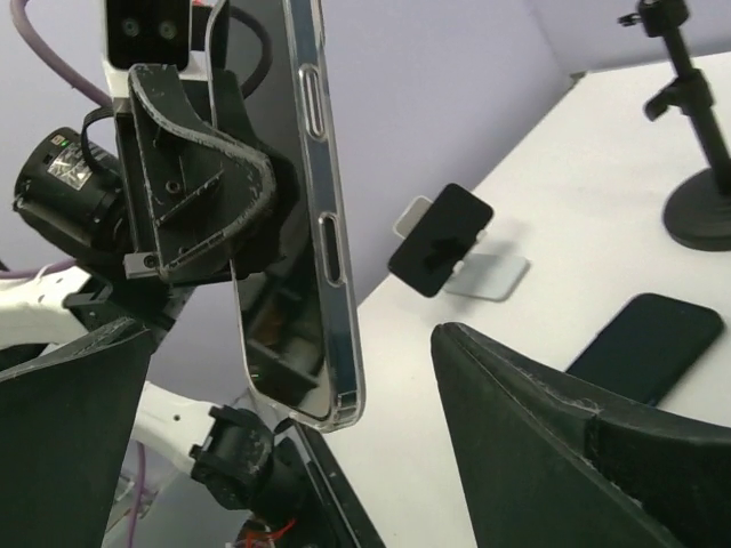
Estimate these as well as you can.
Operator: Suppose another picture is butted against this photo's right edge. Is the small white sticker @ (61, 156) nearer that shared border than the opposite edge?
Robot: No.
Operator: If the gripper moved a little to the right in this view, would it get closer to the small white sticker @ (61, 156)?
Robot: No.
